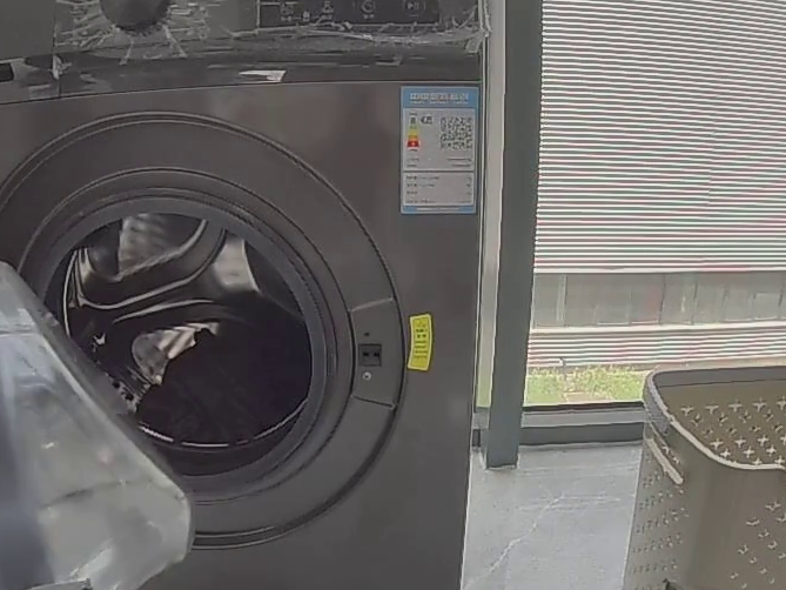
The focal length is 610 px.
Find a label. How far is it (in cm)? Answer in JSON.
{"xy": [435, 115], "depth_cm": 50.1}
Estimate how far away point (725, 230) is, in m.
1.164
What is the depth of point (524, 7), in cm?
94.3
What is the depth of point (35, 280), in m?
0.554
